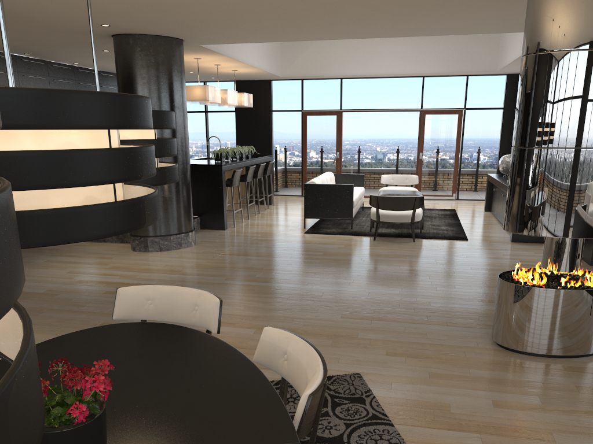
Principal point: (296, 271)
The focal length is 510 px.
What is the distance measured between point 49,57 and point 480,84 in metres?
8.57

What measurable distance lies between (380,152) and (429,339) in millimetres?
10501

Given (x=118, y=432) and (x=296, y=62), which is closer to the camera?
(x=118, y=432)

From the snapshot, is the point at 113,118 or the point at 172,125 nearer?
the point at 113,118

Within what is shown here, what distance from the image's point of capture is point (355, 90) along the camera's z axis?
11.8m

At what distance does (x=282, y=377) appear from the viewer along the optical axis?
2.16 metres

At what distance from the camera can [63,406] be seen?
1.26m

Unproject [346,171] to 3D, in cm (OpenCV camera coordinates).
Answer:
(137, -275, 1411)

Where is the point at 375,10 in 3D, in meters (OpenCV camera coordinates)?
(0.78, -2.57, 5.05)

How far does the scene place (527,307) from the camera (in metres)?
3.65

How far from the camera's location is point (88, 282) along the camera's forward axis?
18.3ft

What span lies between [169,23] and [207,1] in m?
1.19

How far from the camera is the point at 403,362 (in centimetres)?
365

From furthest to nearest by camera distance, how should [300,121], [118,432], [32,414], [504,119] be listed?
1. [300,121]
2. [504,119]
3. [118,432]
4. [32,414]

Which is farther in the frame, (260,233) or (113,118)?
(260,233)

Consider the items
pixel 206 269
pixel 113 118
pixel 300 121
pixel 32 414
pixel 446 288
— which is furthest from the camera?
pixel 300 121

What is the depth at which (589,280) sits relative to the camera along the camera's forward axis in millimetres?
3643

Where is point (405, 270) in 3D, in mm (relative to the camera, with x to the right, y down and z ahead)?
(1282, -1, 6002)

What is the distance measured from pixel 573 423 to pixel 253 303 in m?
2.88

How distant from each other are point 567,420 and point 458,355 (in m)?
0.93

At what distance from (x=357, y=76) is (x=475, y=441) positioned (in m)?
10.0

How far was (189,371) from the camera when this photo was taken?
1.84 meters

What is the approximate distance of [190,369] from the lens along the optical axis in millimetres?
1861
